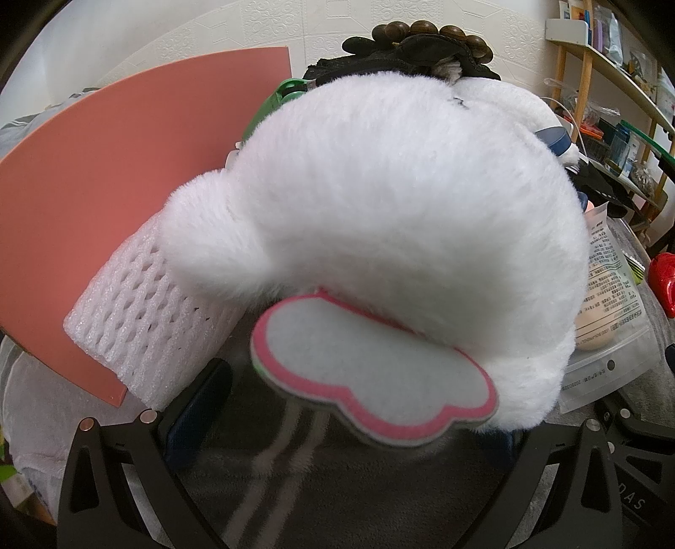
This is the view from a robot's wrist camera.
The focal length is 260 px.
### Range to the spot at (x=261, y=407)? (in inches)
3.6 in.

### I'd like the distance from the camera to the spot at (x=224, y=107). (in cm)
15.4 cm.

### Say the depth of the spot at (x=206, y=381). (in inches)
3.1 in.

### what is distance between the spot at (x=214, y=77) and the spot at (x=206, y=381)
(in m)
0.199 m.

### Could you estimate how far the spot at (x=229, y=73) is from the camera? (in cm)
14.3 cm.

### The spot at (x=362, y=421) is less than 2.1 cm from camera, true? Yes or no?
No.

